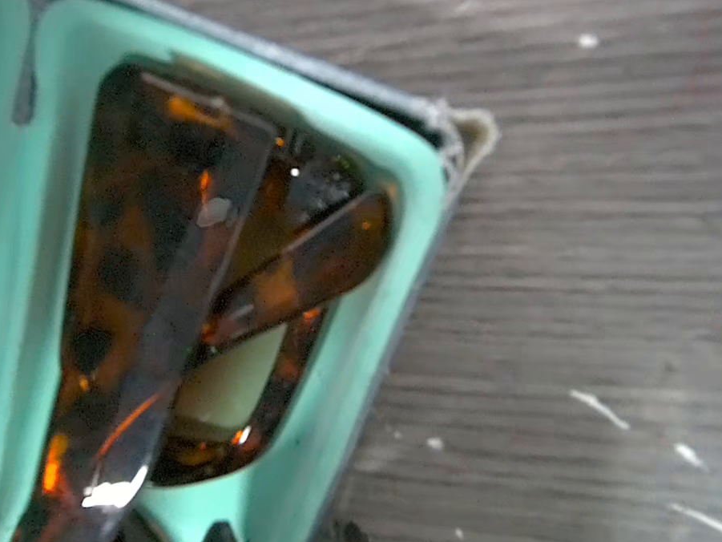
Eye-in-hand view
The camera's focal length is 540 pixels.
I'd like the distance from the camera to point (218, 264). The camera is 7.1 cm from point (218, 264).
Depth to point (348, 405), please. It's about 8.7 cm away.
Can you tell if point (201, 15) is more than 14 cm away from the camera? Nope
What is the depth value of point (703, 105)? It's 7.3 cm away.
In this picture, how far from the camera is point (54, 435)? Estimated at 7.8 cm.
